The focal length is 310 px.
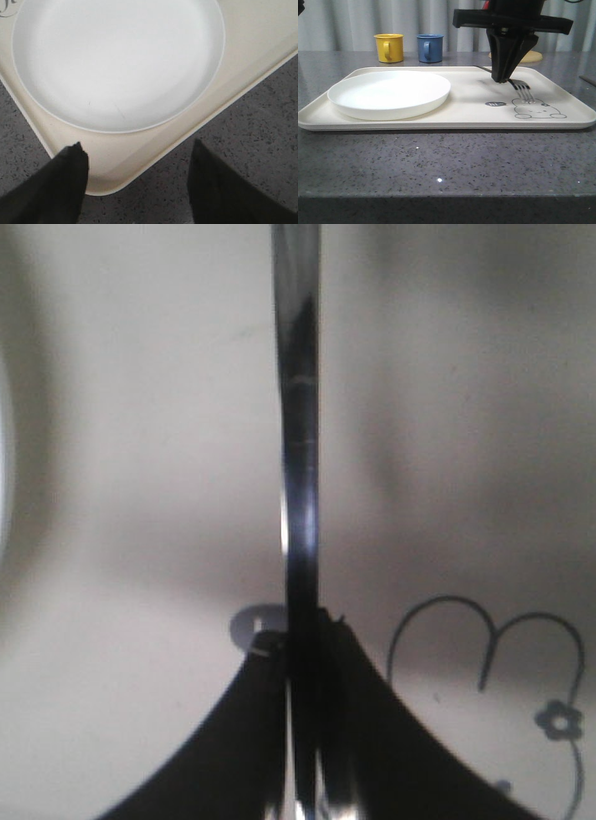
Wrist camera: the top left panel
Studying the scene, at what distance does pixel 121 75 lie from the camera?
278 mm

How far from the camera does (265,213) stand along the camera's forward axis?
0.077 m

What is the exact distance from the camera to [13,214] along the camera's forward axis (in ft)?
0.241

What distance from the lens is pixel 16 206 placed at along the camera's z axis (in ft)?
0.251

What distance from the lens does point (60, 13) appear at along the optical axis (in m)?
0.299

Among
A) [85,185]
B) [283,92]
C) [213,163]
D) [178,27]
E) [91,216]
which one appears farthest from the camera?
[178,27]

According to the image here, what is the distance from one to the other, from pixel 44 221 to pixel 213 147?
0.192 metres

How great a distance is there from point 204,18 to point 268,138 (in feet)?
0.396

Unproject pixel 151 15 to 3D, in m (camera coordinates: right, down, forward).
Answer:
(0.002, -0.092, 0.298)

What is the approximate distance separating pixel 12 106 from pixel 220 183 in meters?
0.228

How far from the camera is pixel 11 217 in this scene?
72mm

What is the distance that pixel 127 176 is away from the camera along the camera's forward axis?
0.819 ft

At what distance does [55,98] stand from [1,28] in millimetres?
95

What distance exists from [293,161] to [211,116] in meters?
0.072

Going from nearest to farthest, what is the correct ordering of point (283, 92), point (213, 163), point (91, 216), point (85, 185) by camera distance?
point (213, 163) → point (85, 185) → point (91, 216) → point (283, 92)

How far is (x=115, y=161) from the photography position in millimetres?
255

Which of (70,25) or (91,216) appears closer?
(91,216)

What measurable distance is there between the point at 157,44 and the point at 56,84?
9.8 cm

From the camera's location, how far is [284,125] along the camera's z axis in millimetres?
264

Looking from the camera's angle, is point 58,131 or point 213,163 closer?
point 213,163

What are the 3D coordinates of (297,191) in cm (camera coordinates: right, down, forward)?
(11.2, 6.0, 24.8)

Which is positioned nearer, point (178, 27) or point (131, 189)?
point (131, 189)

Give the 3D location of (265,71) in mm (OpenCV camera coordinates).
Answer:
(101, -35, 278)
